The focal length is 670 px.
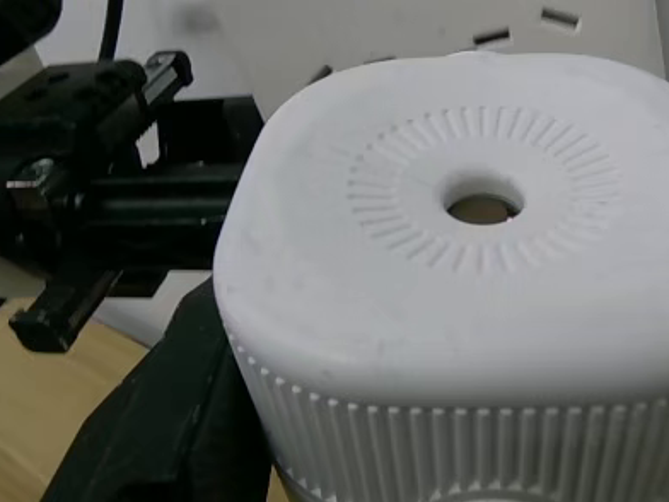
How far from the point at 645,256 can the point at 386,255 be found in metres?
0.025

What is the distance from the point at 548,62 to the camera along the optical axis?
0.282 feet

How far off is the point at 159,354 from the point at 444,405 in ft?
0.112

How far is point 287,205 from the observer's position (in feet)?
0.235

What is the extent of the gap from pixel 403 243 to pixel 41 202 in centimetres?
11.8

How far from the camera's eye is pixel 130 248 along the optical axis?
0.163m

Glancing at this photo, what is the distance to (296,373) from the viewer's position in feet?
0.199

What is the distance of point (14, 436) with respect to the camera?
0.542m

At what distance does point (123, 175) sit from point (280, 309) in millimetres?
118

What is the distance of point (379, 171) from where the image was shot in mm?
75

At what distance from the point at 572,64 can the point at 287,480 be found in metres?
0.063

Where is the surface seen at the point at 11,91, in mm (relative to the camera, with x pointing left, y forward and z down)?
(80, 174, -40)

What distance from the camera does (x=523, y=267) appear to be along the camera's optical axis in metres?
0.062

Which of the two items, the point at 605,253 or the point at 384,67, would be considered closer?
the point at 605,253

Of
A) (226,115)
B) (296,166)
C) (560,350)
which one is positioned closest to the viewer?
(560,350)

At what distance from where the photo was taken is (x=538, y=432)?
58mm

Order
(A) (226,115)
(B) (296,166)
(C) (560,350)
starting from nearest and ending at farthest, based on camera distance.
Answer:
1. (C) (560,350)
2. (B) (296,166)
3. (A) (226,115)

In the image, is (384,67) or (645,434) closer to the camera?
(645,434)

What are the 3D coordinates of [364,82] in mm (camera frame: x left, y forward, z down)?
(-4, 88, -22)

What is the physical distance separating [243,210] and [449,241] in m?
0.023

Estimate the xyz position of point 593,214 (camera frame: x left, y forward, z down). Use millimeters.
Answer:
(-27, 66, -4)

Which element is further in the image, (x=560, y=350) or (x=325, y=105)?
(x=325, y=105)

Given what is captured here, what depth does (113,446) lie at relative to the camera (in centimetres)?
6.6
